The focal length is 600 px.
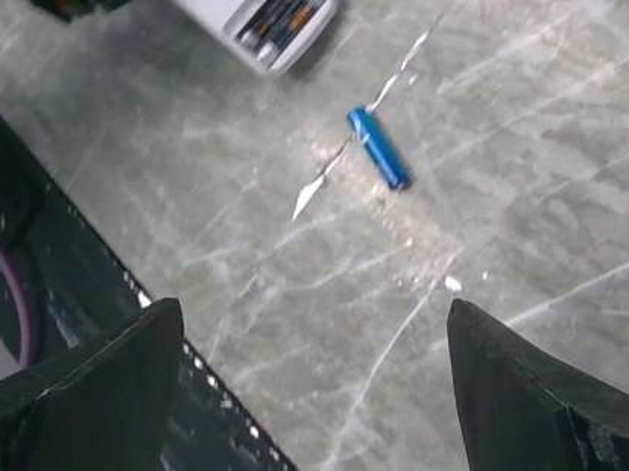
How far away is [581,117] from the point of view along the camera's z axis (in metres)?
0.24

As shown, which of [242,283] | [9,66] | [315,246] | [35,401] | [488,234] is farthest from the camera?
[9,66]

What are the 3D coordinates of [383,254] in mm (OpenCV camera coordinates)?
(34, 9, 289)

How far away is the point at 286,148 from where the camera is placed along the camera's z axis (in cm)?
31.3

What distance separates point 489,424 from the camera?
0.11 meters

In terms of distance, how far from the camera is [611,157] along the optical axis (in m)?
0.24

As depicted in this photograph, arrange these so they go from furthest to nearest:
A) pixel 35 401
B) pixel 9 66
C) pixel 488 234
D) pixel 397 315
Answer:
pixel 9 66 > pixel 397 315 > pixel 488 234 > pixel 35 401

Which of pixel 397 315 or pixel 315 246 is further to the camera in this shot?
pixel 315 246

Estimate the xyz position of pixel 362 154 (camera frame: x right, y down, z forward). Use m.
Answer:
(0.023, -0.040, 0.292)

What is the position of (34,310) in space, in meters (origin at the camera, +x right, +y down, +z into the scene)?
(-0.190, 0.051, 0.409)

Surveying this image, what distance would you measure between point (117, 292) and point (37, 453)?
307 millimetres

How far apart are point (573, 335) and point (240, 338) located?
17.3 cm

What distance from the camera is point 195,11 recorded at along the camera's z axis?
0.28 m

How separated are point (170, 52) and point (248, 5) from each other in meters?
0.08

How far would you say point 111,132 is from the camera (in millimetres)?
375

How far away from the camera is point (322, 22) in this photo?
0.951 feet

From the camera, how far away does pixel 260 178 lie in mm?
322

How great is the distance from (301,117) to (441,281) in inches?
4.32

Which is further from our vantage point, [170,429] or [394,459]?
[170,429]

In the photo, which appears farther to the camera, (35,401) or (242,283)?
(242,283)

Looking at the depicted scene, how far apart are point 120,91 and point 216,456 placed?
0.23 metres

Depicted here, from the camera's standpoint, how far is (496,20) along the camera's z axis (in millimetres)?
259

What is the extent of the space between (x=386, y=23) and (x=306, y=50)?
0.04 meters
